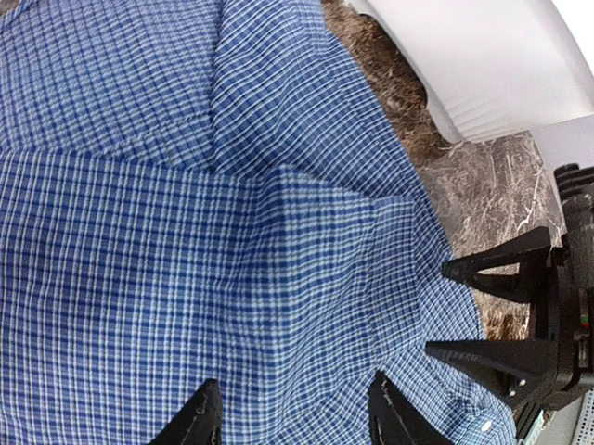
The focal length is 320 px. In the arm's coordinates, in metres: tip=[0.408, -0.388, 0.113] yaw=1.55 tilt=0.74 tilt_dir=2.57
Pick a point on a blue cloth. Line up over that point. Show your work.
Blue cloth: at (217, 215)
Where the gripper would land: (238, 353)
Gap right in the image ~ -0.009 m
Gap up in the image ~ 0.074 m
Image right, in the arm's axes = (cos(yaw), sin(yaw)) = (cos(1.55), sin(1.55)) = (0.021, 1.000)
Image up, in the arm's axes = (-sin(yaw), cos(yaw)) = (-1.000, 0.021)
Move = gap right * image right + gap up * image up = -0.009 * (0.021, 1.000) + 0.074 * (-1.000, 0.021) = (-0.074, -0.007) m
New position = tip + move = (0.408, -0.388) + (-0.074, -0.007) = (0.334, -0.395) m
Distance to move = sqrt((-0.074)**2 + (-0.007)**2) = 0.074 m
Lined up before the move (within 0.02 m)? 0.074 >= 0.02, so no
